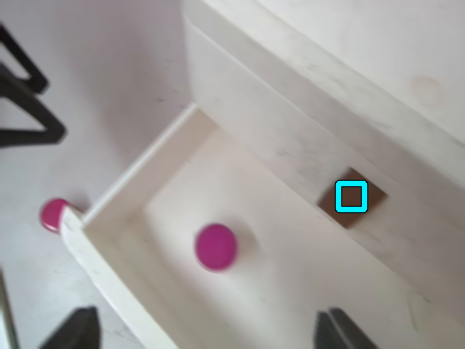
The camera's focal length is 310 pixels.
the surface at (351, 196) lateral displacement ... 7.2 cm to the right
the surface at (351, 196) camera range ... 16.4 cm
